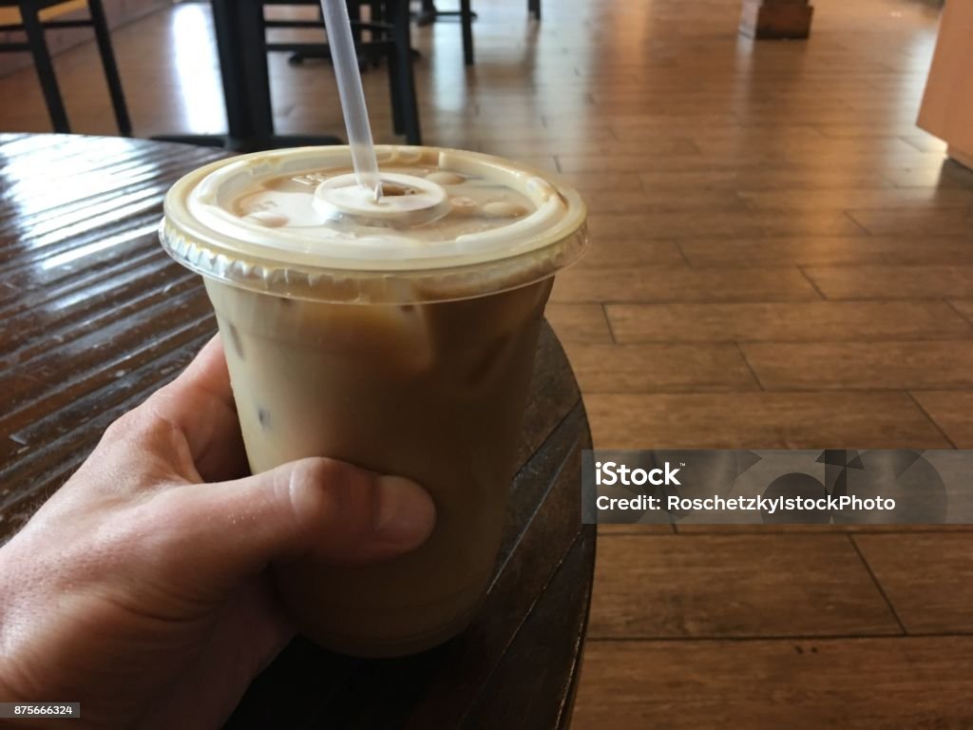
* **the iced coffee drink located at (x=383, y=350) ↔ the clear plastic lid located at (x=370, y=237) distance:** 29mm
* **closer: the surface at (x=95, y=393) or the clear plastic lid:** The clear plastic lid
* **depth at the iced coffee drink:** 288mm
* **depth reading for the surface at (x=456, y=277):** 282mm
* **lens-to-surface at (x=130, y=602) distance:** 285mm
